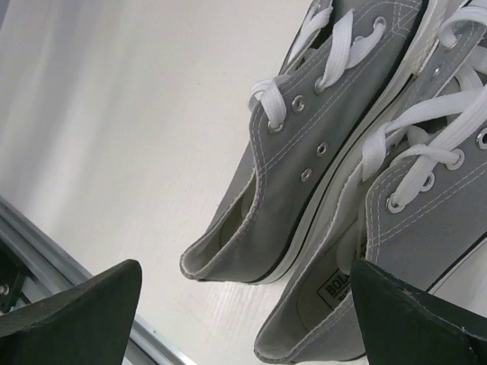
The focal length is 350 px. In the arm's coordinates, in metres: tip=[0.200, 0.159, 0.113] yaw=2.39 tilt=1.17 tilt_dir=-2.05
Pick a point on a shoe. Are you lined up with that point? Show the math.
Shoe: at (446, 173)
Spot straight below the gripper: (290, 272)
Offset right in the picture ≈ 0.078 m
Offset up in the picture ≈ 0.041 m
Picture right, in the arm's axes = (cos(yaw), sin(yaw)) = (cos(2.39), sin(2.39)) = (-0.731, 0.683)
Picture up, in the arm's axes = (-sin(yaw), cos(yaw)) = (-0.683, -0.731)
Move = offset right × picture right + offset up × picture up = 0.078 × (-0.731, 0.683) + 0.041 × (-0.683, -0.731) = (-0.085, 0.023) m
Target = tip + move = (0.200, 0.159) + (-0.085, 0.023) = (0.115, 0.182) m
Distance to move = √((-0.085)² + 0.023²) = 0.088 m
Lined up (within 0.02 m)? 0.088 ≥ 0.02, so no
